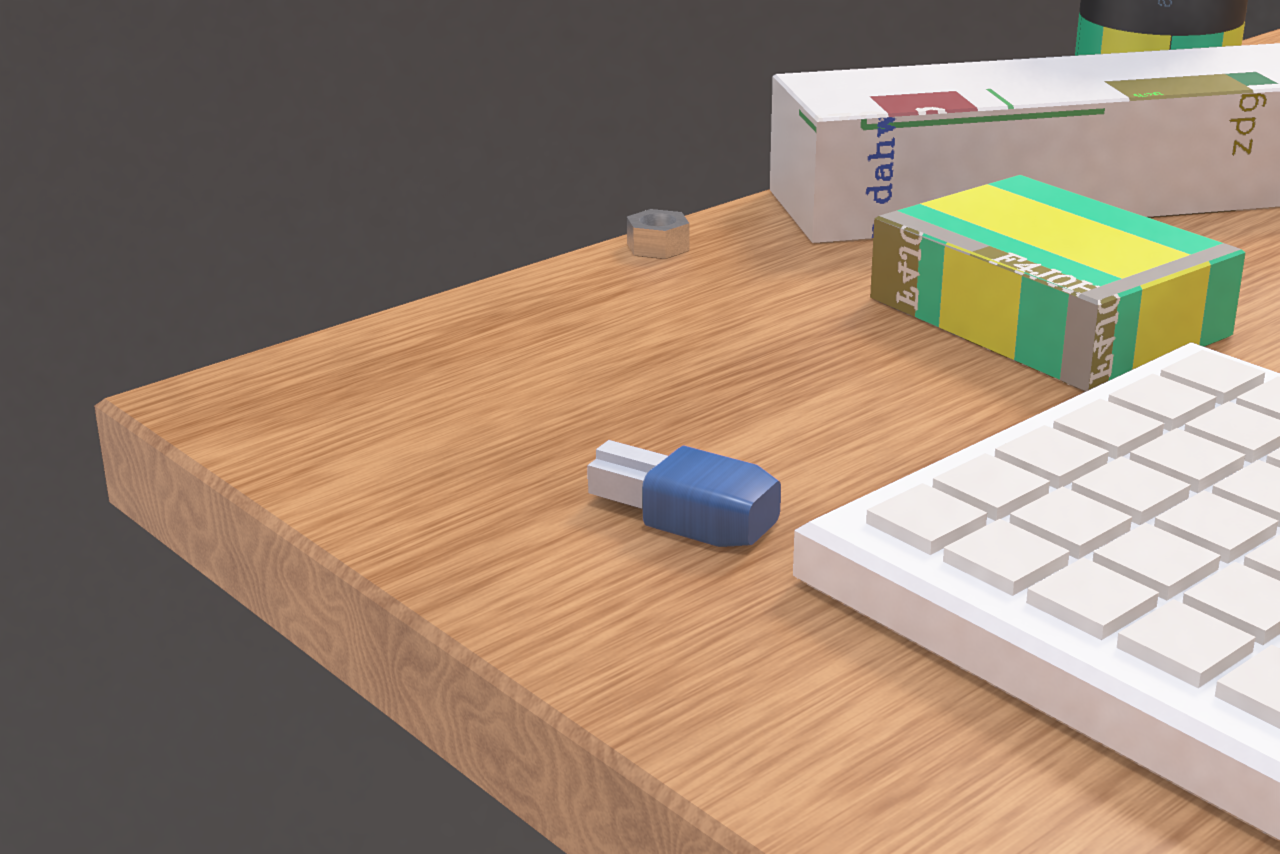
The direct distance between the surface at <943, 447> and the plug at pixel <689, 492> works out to 72 mm.
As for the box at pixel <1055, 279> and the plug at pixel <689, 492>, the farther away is the box.
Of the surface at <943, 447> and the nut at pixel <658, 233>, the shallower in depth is the surface at <943, 447>.
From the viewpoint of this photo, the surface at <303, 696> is 951 mm away.
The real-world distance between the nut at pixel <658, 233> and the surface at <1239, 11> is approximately 219 mm.
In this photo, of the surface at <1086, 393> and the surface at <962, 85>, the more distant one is the surface at <962, 85>.
